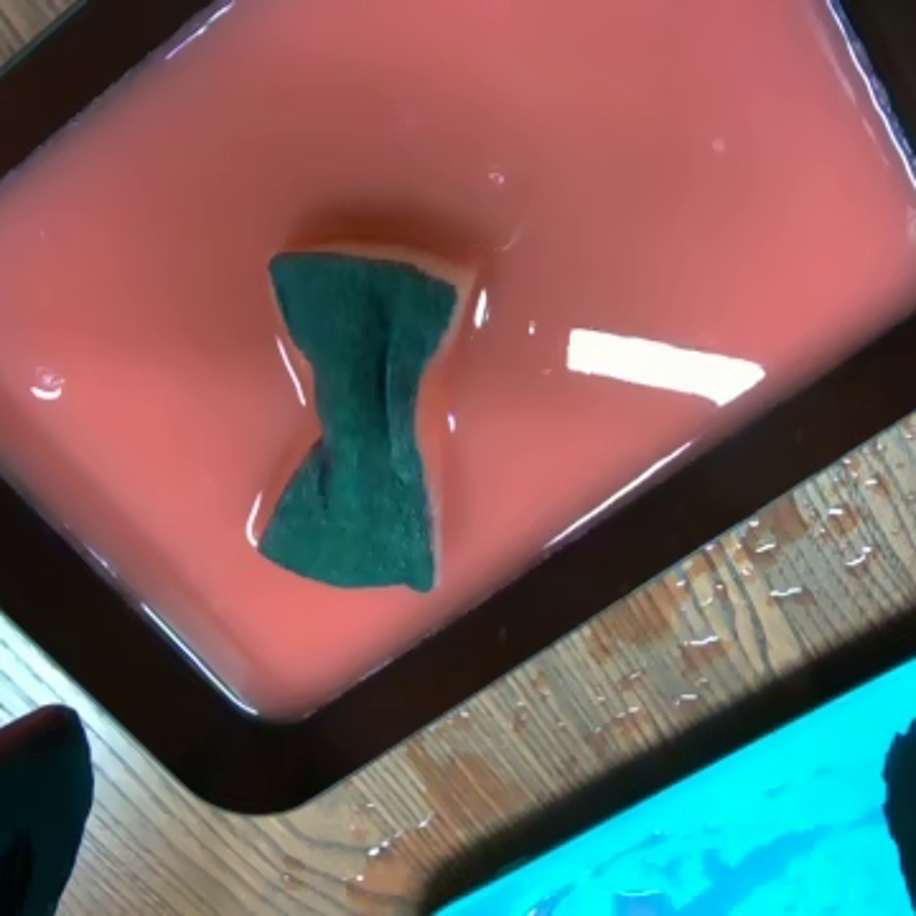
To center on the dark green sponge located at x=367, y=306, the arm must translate left.
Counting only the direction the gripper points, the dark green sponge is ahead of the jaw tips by 13 cm.
